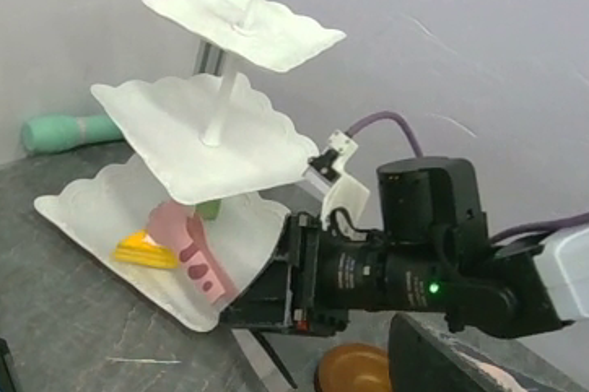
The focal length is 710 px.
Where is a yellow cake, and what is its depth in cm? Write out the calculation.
Pixel: (143, 249)
Endpoints: (119, 242), (176, 255)
Apparent size = √((176 - 119)² + (255 - 242)²) = 58 px
Actual size ≈ 6.0 cm
Distance from the camera = focal length × actual size / apparent size = 710 × 6.0 / 58 = 73.4 cm
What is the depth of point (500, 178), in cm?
79.0
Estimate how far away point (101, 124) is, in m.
0.899
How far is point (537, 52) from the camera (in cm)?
71.6
